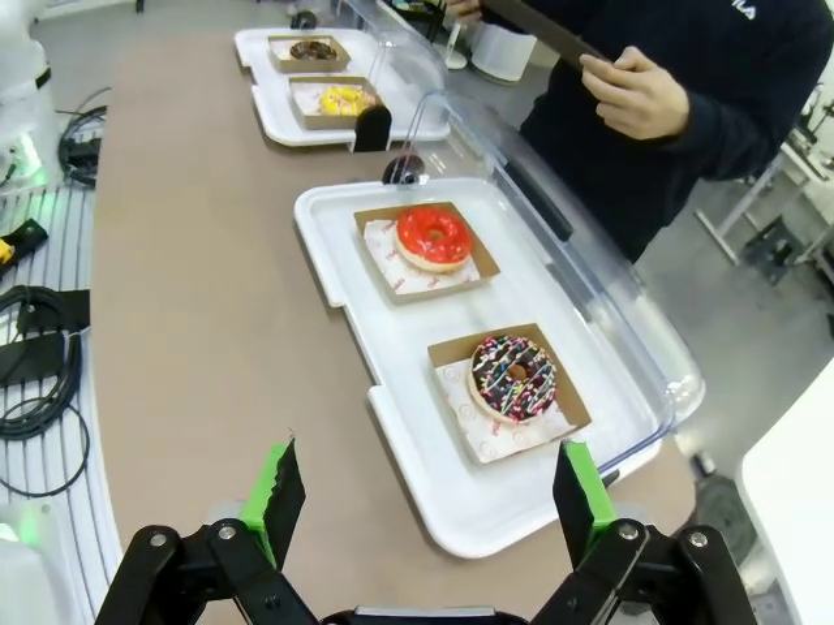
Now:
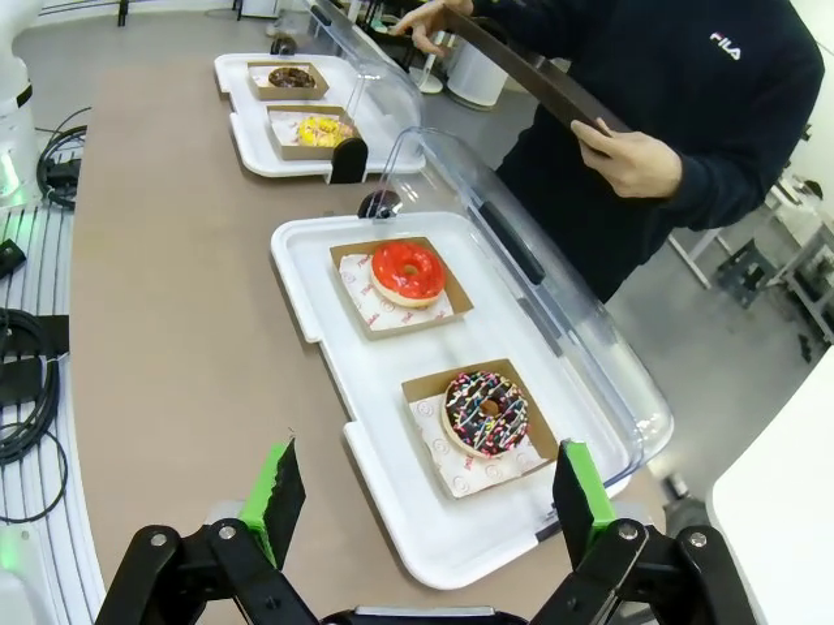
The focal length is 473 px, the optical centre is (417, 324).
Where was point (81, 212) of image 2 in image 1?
[102, 188]
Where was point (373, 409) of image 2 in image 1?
[398, 373]
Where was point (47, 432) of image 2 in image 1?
[69, 406]
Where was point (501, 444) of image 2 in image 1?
[528, 409]
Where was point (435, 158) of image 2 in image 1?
[460, 121]
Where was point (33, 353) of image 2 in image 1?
[55, 328]
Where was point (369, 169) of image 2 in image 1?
[393, 137]
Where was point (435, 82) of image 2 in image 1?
[460, 58]
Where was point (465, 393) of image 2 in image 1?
[493, 357]
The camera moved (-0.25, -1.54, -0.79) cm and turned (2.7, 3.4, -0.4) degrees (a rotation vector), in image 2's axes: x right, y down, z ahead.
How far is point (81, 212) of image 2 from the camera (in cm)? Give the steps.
In image 1: (102, 188)
Lens distortion: too large to triangulate
Depth: about 50.3 cm
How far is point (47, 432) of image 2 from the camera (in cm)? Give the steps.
In image 1: (69, 406)
Lens distortion: too large to triangulate
Depth: about 45.5 cm
